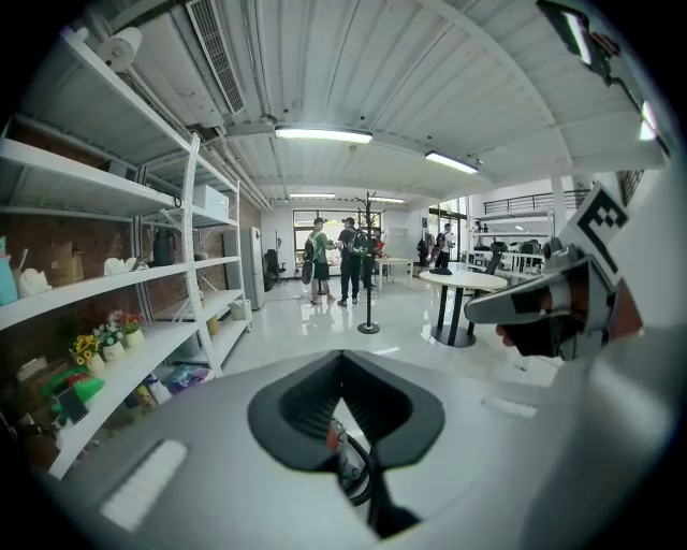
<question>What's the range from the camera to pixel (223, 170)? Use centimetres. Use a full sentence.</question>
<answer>Along the camera's viewing axis, pixel (223, 170) is 195 centimeters out.</answer>
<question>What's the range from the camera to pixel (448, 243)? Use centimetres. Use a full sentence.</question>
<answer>Along the camera's viewing axis, pixel (448, 243) is 424 centimeters out.</answer>
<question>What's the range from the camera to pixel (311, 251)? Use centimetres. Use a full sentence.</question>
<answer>Along the camera's viewing axis, pixel (311, 251) is 300 centimeters out.</answer>
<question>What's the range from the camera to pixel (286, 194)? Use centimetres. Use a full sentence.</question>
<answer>Along the camera's viewing axis, pixel (286, 194) is 453 centimeters out.</answer>
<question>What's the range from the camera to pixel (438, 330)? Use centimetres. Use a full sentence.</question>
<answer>Along the camera's viewing axis, pixel (438, 330) is 184 centimeters out.</answer>
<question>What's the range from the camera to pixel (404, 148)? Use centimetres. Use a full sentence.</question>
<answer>Along the camera's viewing axis, pixel (404, 148) is 205 centimeters out.</answer>
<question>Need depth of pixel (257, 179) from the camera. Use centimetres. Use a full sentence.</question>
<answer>Judging by eye, pixel (257, 179) is 330 centimeters from the camera.</answer>
